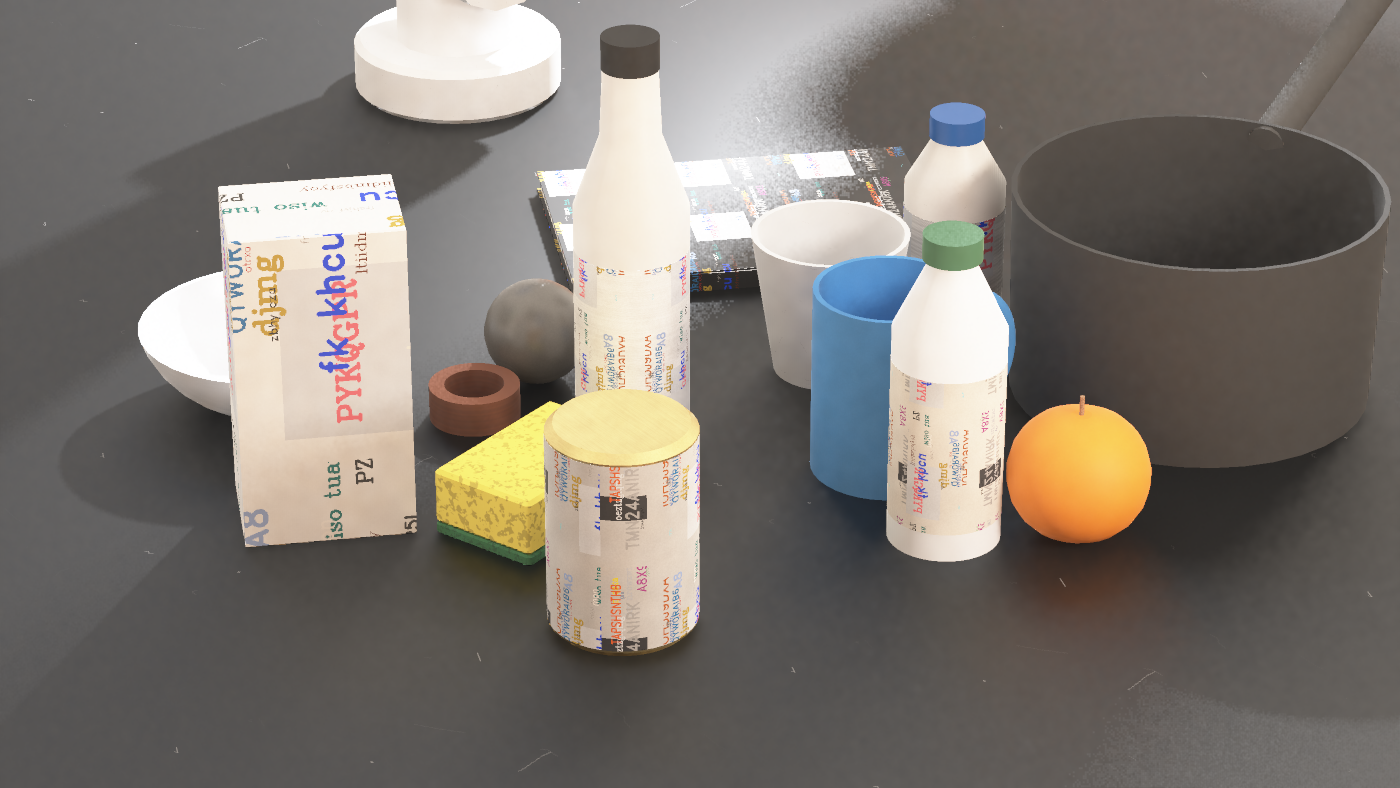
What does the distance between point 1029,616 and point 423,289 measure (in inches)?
18.96

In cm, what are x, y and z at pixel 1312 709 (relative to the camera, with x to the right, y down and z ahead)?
(28.7, 14.8, 187.6)

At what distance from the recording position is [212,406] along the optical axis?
6.908 ft

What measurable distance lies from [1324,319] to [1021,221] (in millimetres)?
166

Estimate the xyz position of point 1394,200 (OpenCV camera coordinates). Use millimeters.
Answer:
(413, -115, 2382)

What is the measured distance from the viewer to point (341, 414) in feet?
6.510

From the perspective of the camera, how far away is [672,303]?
204.8cm

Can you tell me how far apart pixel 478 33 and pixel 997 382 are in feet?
2.058

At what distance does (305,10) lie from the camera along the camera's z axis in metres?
2.644

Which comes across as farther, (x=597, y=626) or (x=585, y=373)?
(x=585, y=373)

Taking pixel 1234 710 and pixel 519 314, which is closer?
pixel 1234 710

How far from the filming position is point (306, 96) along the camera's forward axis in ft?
8.258

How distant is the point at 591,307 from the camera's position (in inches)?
80.62

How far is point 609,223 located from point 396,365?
0.134 metres

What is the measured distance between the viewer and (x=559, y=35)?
8.285 ft

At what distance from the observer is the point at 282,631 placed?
76.29 inches
